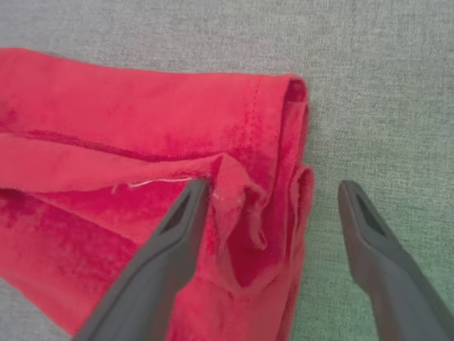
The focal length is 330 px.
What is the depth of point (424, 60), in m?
0.137
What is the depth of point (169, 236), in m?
0.079
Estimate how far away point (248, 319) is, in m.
0.110
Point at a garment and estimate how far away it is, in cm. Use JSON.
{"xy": [23, 154], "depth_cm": 13.8}
